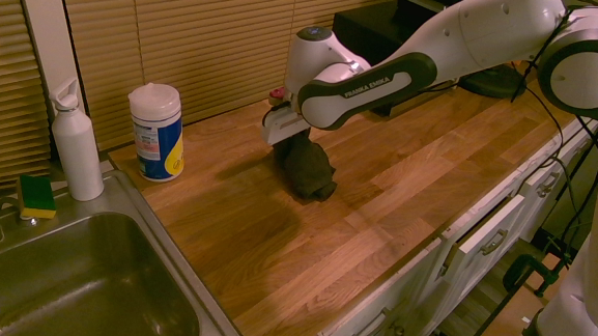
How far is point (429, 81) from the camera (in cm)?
62.5
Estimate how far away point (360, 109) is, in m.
0.695
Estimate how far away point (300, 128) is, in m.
0.938
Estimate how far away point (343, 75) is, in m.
0.753
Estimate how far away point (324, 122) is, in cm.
73.4
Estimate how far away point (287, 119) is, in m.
0.889
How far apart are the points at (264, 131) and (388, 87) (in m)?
0.321
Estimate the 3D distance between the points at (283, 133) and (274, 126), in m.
0.045
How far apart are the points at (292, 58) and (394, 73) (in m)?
0.235
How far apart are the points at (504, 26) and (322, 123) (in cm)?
31.4
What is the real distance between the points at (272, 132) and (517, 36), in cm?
48.3
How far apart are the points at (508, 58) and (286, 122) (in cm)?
44.3
